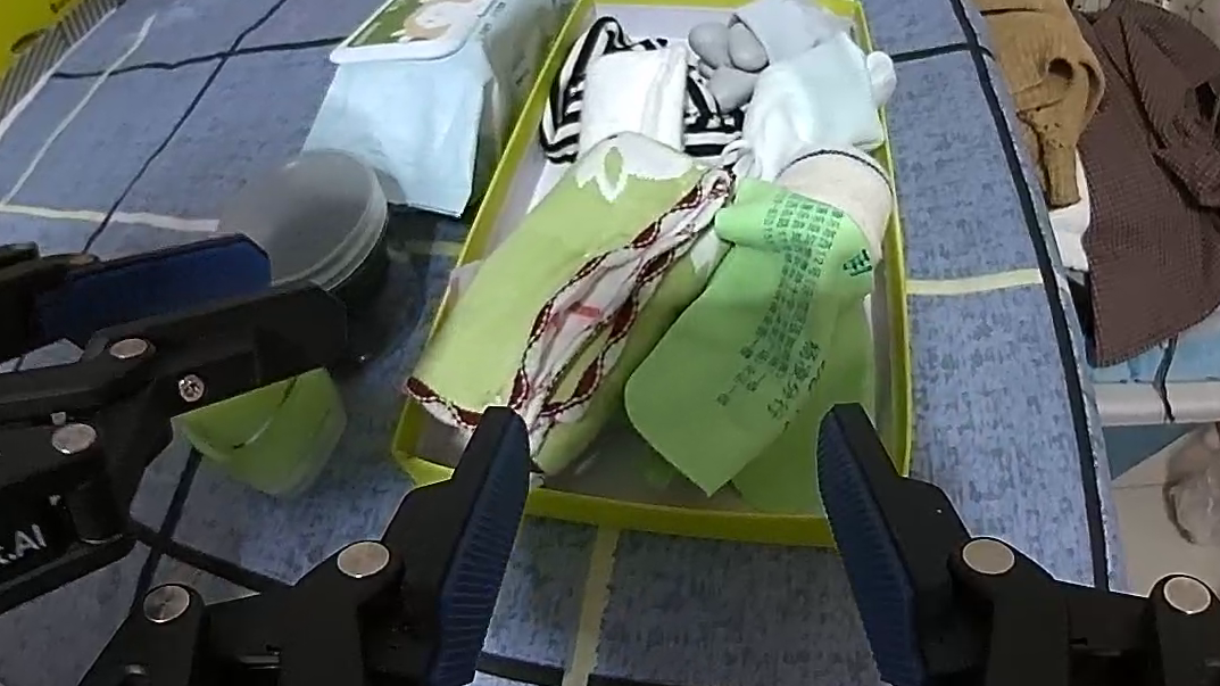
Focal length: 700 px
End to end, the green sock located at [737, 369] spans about 3.3 inches.
